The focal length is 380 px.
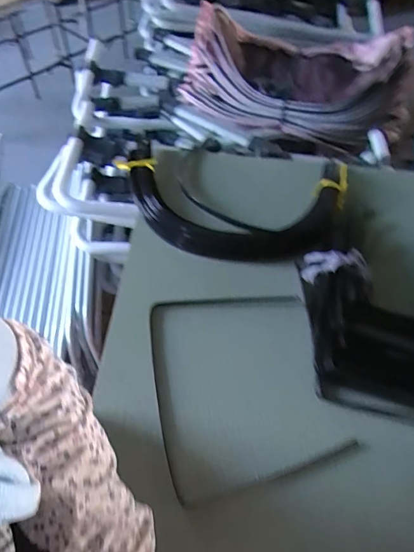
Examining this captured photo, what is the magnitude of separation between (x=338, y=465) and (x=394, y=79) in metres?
0.999

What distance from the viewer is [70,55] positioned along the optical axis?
231.9cm

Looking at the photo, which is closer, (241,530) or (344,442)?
(241,530)

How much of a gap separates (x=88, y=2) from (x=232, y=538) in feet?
8.715

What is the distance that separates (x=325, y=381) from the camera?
594 millimetres

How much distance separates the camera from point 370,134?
1.076m

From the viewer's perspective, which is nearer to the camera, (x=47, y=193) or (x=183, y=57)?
(x=47, y=193)

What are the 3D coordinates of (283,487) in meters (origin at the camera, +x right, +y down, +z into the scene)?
(0.106, 0.291, 0.516)

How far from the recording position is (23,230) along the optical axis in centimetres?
129.9

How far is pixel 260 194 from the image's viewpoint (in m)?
0.908

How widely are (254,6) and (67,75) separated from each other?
4.320ft

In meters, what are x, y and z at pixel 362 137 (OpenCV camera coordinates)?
(0.455, -0.405, 1.115)

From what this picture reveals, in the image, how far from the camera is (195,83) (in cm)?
117.6

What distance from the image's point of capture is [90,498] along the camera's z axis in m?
0.295

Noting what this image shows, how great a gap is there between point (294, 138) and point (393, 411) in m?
0.826

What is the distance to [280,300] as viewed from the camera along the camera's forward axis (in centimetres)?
68.3

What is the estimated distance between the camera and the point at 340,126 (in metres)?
1.092

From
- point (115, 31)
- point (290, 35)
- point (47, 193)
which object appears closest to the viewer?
point (47, 193)

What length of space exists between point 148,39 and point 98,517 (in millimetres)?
1709

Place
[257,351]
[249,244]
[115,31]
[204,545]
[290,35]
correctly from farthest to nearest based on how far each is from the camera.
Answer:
[115,31] → [290,35] → [249,244] → [257,351] → [204,545]

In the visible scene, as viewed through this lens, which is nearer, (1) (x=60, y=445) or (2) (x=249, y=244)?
(1) (x=60, y=445)

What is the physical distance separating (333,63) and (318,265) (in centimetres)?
74.7

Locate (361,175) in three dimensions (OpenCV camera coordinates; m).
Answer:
(0.331, -0.214, 0.817)
